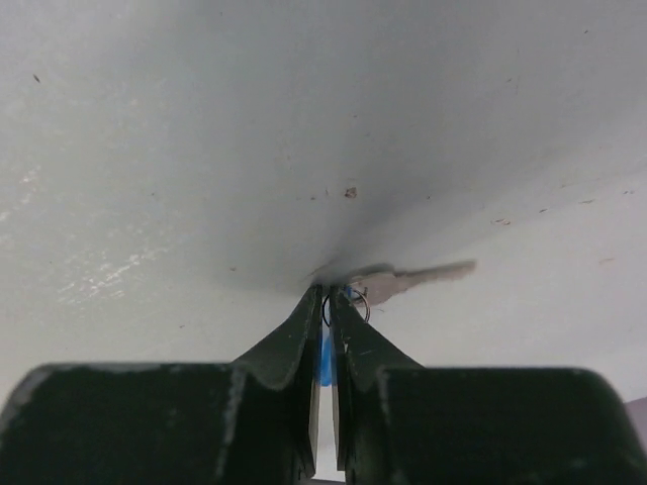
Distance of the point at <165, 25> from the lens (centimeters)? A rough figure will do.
7 cm
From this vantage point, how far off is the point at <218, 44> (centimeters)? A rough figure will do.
8 cm
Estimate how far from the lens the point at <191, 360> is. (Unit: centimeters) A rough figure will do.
18 cm
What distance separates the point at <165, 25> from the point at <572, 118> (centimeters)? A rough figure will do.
10 cm
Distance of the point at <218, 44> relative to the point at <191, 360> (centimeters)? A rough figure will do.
14 cm
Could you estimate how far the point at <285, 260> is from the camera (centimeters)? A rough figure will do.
13 cm
